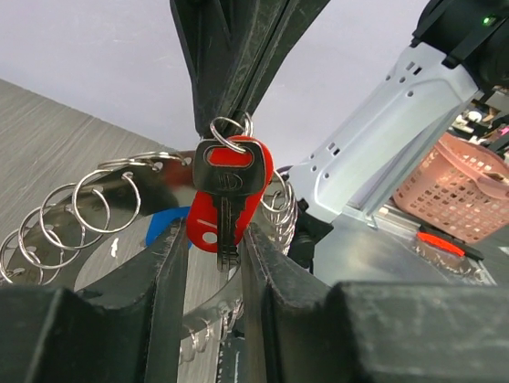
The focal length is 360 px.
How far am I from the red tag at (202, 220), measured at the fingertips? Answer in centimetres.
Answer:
1.4cm
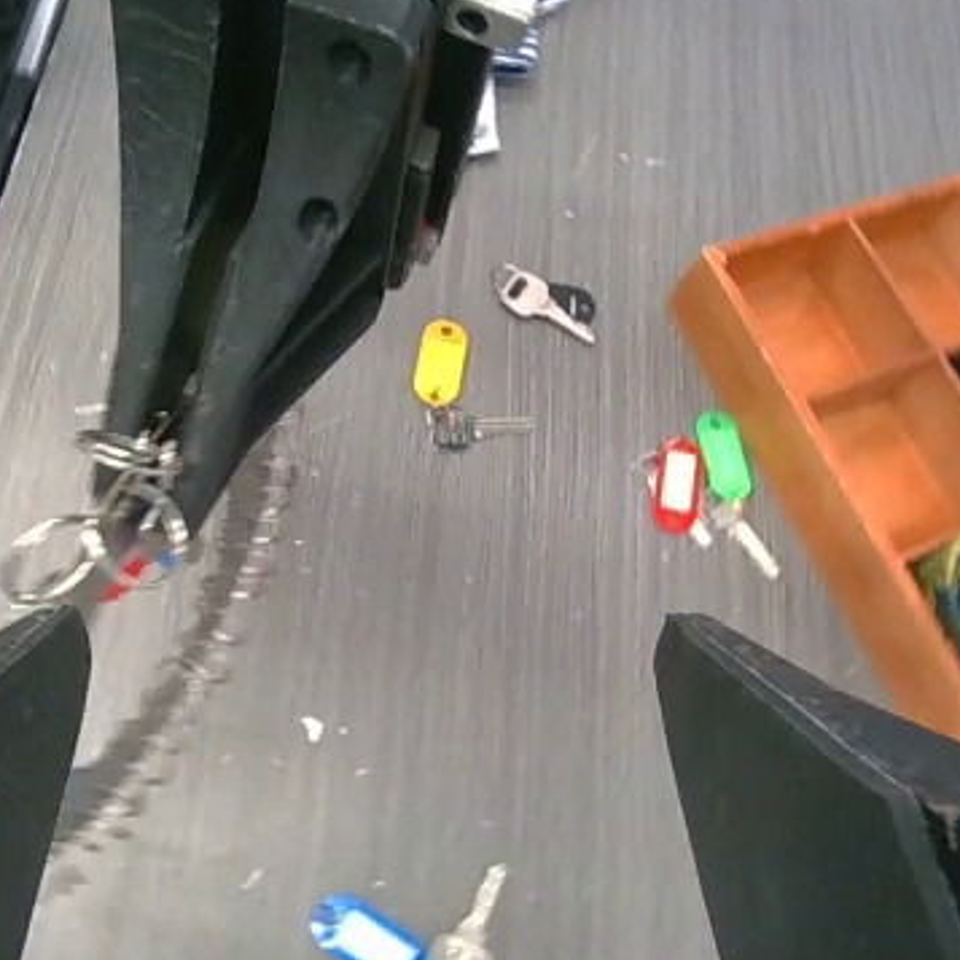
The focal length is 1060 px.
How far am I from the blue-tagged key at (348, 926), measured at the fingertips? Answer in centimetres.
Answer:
30.2cm
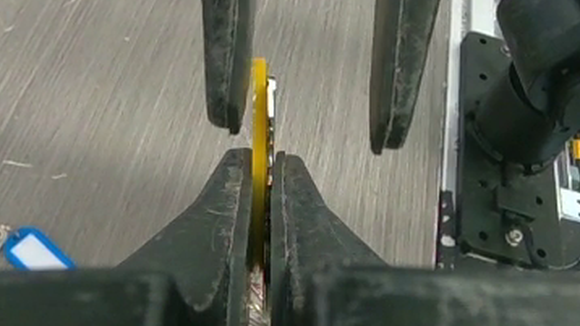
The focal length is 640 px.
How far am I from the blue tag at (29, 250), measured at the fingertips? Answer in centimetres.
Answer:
25.0cm
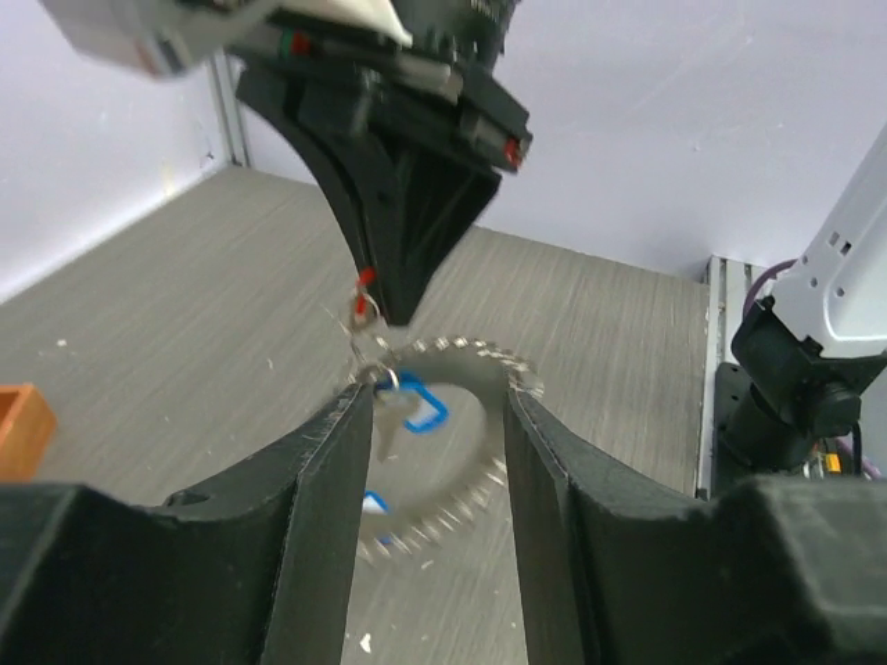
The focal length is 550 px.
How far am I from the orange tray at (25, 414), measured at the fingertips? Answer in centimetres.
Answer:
42.4cm
